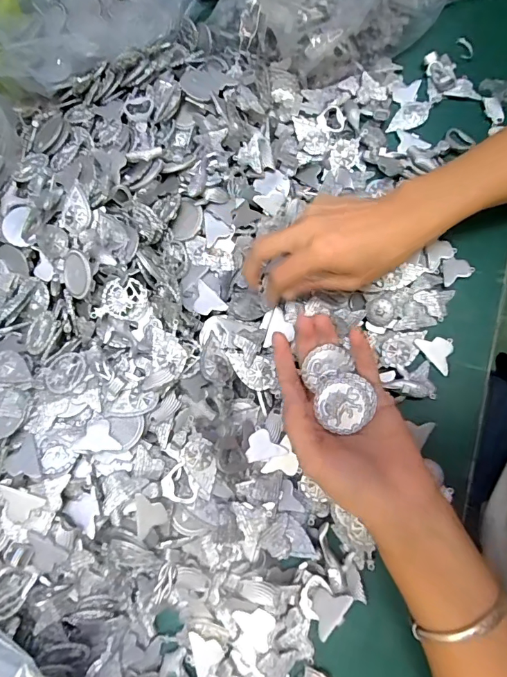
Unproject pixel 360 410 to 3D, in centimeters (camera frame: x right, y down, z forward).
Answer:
(7.1, 4.8, 30.0)

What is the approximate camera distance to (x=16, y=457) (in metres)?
0.31

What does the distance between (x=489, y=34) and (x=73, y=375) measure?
53.7 centimetres

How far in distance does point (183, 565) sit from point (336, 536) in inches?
4.78

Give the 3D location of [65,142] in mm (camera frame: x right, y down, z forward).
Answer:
(-180, -186, 385)

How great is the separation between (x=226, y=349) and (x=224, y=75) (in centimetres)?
28.5

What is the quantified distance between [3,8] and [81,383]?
52.0cm

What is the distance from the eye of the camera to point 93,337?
34.6 centimetres

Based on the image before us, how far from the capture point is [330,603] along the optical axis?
32.7 centimetres

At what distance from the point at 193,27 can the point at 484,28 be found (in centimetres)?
31.2

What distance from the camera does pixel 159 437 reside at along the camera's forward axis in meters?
0.34

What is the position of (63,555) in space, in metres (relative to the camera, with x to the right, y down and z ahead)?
(-0.136, 0.152, 0.305)

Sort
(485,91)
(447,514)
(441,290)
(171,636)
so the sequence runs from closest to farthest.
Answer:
(447,514) < (171,636) < (441,290) < (485,91)

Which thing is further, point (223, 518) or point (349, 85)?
point (349, 85)

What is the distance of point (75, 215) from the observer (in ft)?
1.15

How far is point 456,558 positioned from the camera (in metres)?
0.27

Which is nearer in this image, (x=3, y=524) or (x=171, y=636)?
(x=3, y=524)

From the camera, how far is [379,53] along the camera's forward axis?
0.45 metres

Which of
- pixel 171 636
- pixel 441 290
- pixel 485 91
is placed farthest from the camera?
pixel 485 91

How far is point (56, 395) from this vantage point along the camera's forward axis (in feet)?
1.08

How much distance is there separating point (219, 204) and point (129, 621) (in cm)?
35.6

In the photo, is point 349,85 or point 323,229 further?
point 349,85

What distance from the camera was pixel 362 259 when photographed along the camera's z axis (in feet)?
1.00
